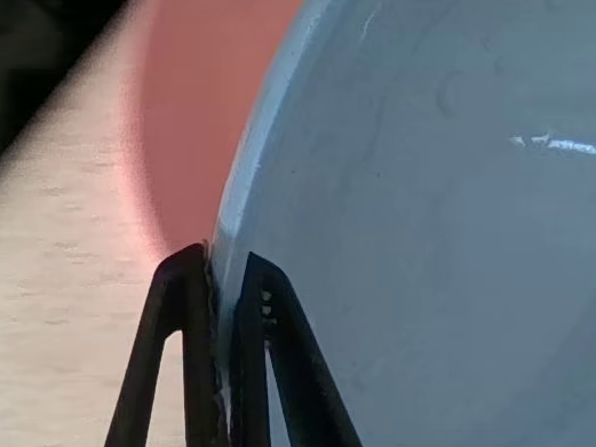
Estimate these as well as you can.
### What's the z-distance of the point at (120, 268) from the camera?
0.260 m

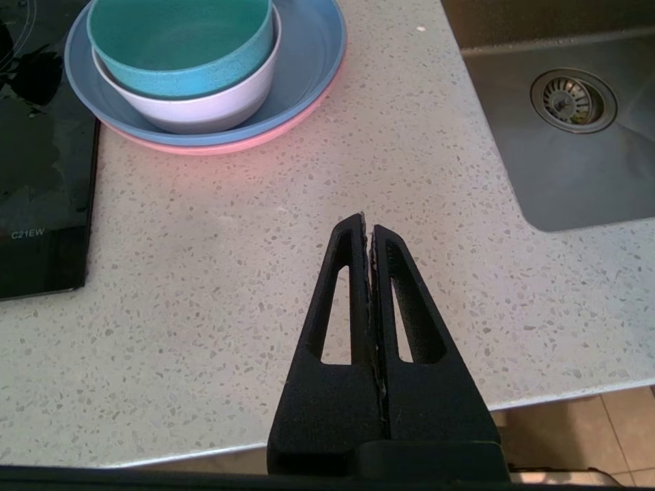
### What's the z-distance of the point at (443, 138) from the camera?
0.334 m

